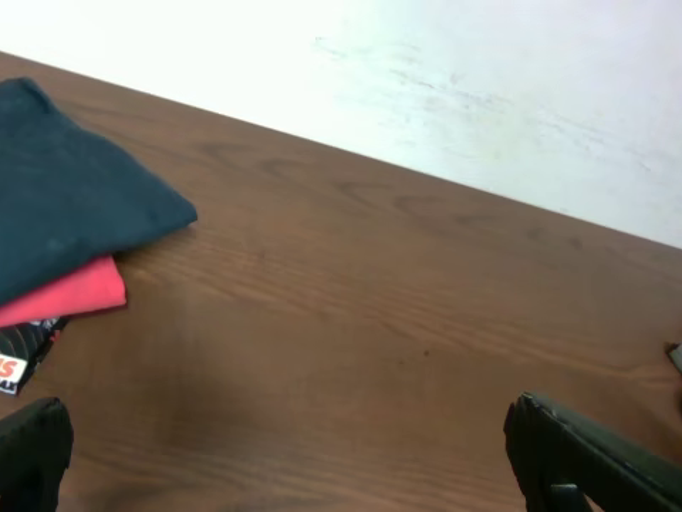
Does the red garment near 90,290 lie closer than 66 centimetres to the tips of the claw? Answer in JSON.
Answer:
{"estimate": true}
